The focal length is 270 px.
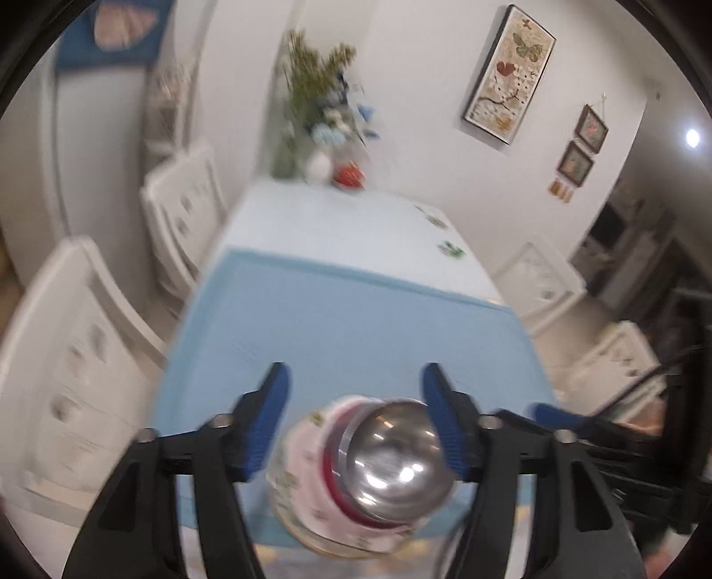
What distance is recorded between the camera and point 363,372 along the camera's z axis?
15.31 inches

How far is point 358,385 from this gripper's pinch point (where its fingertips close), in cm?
25.6

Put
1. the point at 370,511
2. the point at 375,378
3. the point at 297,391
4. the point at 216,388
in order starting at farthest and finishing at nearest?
1. the point at 375,378
2. the point at 297,391
3. the point at 216,388
4. the point at 370,511

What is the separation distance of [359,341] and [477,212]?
3.304 ft

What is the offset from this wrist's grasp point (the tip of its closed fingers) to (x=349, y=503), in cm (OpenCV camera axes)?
(-0.3, 10.7, 1.7)

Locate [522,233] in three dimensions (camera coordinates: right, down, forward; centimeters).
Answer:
(89.4, -33.2, 122.0)

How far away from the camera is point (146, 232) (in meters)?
0.97

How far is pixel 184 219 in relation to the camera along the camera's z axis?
492 millimetres

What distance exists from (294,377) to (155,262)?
3.958ft

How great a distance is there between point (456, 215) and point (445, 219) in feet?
0.47

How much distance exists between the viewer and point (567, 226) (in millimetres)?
1196

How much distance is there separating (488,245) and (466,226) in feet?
0.62

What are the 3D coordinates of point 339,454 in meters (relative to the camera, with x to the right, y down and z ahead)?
(-0.010, 0.107, 0.163)

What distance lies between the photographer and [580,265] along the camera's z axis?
3.05 m

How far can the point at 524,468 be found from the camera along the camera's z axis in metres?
0.07

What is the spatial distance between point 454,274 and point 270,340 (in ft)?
1.74

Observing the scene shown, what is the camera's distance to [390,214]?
88.4cm

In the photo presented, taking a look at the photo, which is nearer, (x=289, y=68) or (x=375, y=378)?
(x=375, y=378)

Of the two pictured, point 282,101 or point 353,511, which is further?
point 282,101

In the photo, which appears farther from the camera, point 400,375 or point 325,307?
point 325,307

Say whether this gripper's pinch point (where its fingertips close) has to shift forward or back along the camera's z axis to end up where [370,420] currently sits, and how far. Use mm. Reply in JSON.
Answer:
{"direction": "forward", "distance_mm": 46}

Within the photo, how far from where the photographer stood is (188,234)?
1.681 feet

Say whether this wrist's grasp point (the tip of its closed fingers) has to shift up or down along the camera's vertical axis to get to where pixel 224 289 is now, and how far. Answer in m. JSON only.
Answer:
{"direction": "up", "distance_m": 0.047}

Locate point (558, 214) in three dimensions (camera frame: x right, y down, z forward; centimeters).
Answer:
(113.1, -45.1, 114.3)

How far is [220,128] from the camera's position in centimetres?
62.9

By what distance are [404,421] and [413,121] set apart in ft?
3.28

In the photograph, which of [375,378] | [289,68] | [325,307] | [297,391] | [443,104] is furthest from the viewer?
[443,104]
